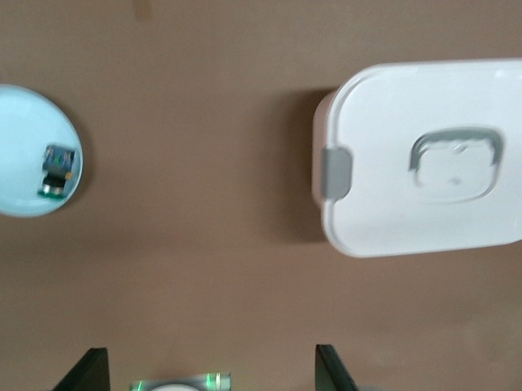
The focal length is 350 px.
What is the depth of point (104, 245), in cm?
57.9
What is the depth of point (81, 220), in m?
0.561
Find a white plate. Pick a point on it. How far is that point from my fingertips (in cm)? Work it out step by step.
Where the fingertips would meet: at (214, 352), depth ≈ 16.4 cm
White plate: at (2, 126), depth ≈ 50.1 cm
Ahead = object depth - fingertip depth = 50.1 - 16.4 = 33.7 cm
Right of the fingertips ≈ -32.8 cm
Down from the fingertips ≈ -19.8 cm
Distance = sqrt(ahead^2 + right^2 + down^2) = sqrt(33.7^2 + (-32.8)^2 + (-19.8)^2) = 51.0 cm
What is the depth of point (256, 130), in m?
0.544
